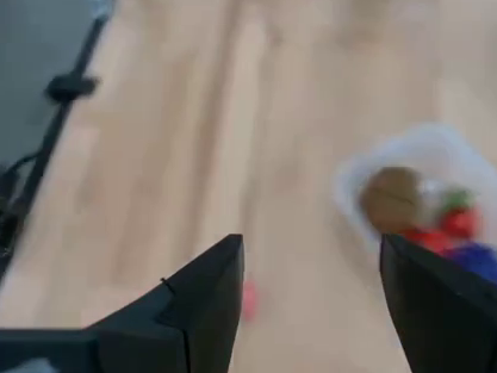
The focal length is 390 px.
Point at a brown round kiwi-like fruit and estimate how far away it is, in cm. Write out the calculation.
Pixel: (389, 198)
Endpoints: (360, 200), (421, 200)
Size in pixels = 421 - 360 = 61 px
Actual size ~ 4.9 cm
Depth = focal length * actual size / size in pixels = 390 * 4.9 / 61 = 31.3 cm
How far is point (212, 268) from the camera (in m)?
0.081
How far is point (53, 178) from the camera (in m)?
0.414
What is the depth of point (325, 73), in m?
0.445
